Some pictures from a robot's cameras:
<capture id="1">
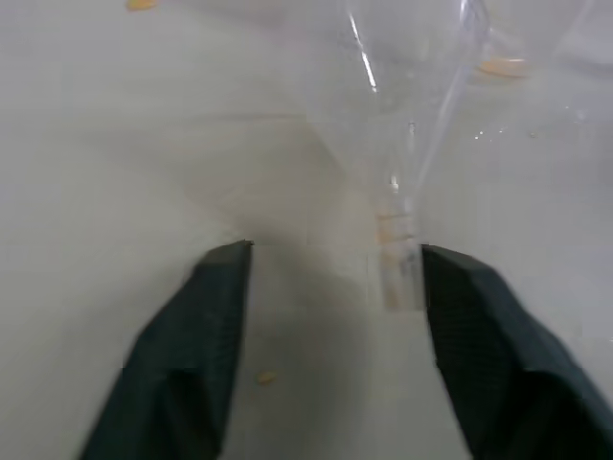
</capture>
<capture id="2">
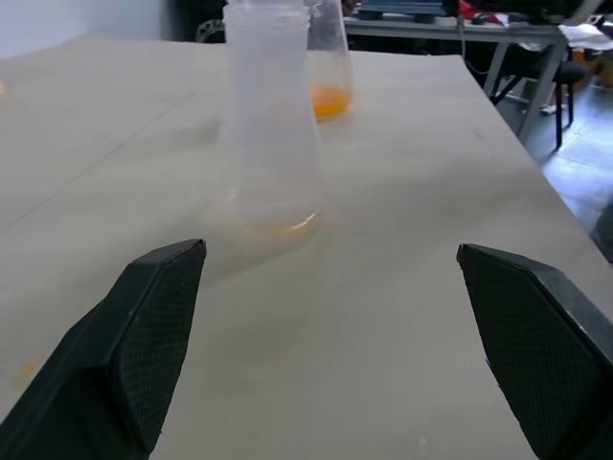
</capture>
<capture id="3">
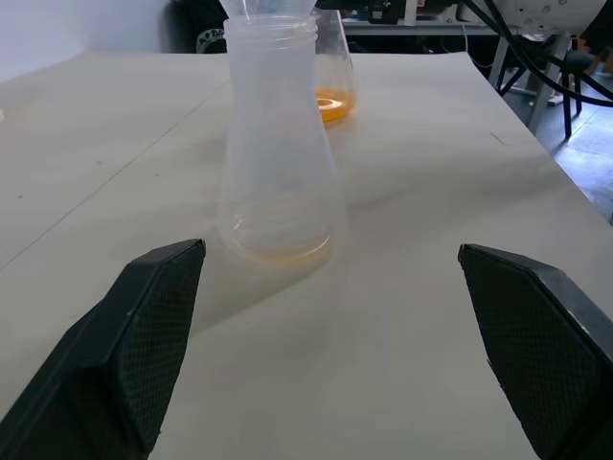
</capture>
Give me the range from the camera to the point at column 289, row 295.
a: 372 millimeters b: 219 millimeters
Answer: b
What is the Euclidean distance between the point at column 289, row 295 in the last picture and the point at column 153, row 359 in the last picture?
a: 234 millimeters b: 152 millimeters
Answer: b
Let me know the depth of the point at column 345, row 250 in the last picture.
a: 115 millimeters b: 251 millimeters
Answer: b
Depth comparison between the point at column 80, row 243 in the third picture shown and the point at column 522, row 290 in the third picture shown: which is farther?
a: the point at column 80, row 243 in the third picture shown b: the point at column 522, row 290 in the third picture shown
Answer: a
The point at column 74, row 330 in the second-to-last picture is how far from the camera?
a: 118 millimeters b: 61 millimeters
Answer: b
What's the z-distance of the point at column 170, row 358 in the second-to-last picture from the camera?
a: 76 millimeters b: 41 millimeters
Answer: a
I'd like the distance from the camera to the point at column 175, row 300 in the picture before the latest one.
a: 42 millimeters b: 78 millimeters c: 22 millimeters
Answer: b
